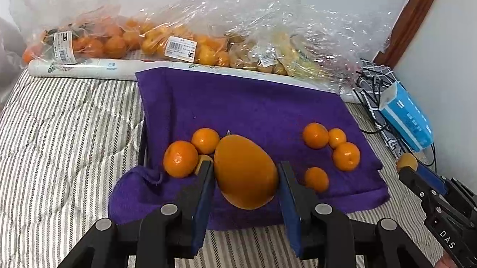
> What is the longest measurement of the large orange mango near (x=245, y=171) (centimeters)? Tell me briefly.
Measured along its longest side, the large orange mango near (x=245, y=171) is about 4.3cm.
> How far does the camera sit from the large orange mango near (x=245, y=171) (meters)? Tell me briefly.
From the viewpoint of this photo, the large orange mango near (x=245, y=171) is 0.107m away.
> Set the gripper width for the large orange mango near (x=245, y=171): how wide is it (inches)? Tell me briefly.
Side to side, the width of the large orange mango near (x=245, y=171) is about 1.2in.
